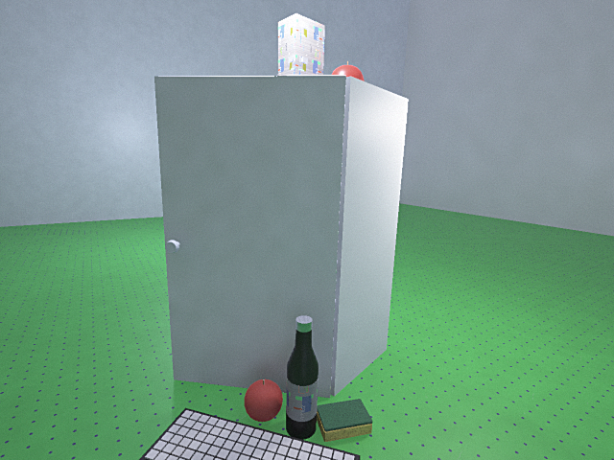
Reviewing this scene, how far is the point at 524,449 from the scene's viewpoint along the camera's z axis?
1.978ft

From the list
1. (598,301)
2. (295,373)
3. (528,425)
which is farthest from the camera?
(598,301)

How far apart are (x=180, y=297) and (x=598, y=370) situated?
3.522 feet

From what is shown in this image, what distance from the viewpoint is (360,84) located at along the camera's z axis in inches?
24.27

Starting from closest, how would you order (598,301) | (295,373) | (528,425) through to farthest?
(295,373) < (528,425) < (598,301)

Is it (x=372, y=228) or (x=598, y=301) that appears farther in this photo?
(x=598, y=301)

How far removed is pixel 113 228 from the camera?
2358 mm

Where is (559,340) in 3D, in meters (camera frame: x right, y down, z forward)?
(0.774, 0.339, 0.991)

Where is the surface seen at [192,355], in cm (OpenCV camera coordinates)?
(-26.2, 28.7, 74.1)

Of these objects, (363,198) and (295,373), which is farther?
(363,198)

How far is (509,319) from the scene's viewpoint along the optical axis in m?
1.120

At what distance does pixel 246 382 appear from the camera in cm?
73.8

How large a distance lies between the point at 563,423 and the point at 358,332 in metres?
0.449

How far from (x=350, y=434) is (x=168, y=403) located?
1.267ft

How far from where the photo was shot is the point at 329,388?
2.339ft

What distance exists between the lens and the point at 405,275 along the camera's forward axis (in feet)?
5.039

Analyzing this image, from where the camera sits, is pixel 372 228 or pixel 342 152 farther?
pixel 372 228

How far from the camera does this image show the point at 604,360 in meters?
0.893

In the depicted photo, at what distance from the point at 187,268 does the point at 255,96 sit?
38.3cm

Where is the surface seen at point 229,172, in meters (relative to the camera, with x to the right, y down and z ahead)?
(-0.154, -0.114, 0.645)

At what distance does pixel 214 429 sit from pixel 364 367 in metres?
0.385

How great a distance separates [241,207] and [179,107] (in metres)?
0.226

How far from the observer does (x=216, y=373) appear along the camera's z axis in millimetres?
743
